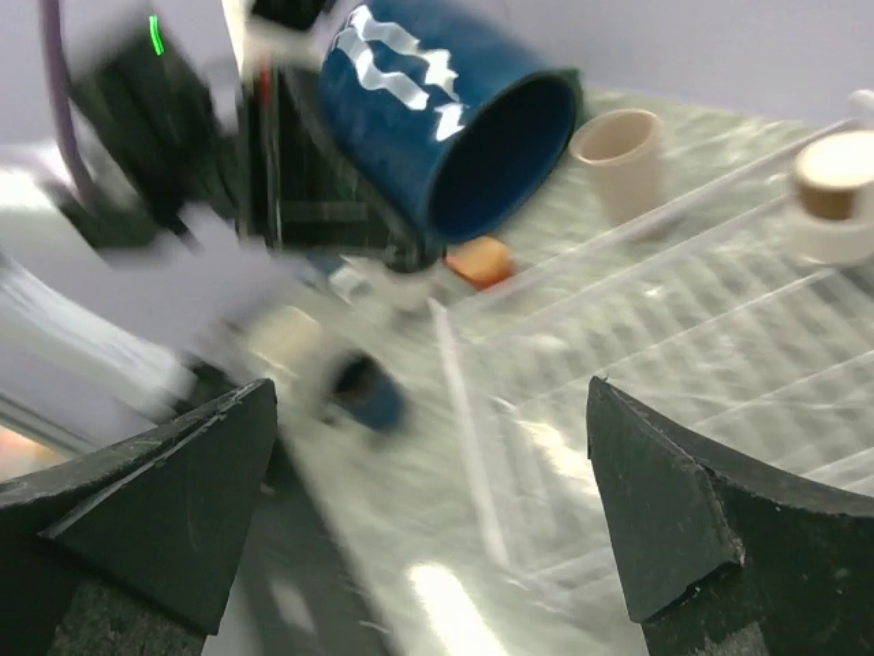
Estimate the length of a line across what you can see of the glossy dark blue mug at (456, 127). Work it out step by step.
Actual size ≈ 10.7 cm
Edges: (331, 48), (541, 181)
Size in the image = √((541 - 331)² + (181 - 48)²) = 249 px
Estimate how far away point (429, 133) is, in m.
0.204
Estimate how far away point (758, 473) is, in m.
0.082
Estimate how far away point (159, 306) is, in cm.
85.1
